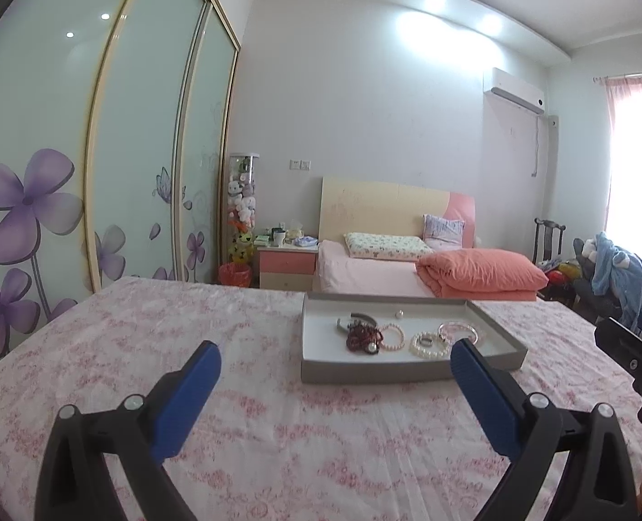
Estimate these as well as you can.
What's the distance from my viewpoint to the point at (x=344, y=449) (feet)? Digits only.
0.7
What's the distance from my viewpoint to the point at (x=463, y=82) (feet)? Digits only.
6.9
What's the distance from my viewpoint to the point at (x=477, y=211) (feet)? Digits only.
8.1
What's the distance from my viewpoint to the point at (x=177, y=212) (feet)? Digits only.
4.9
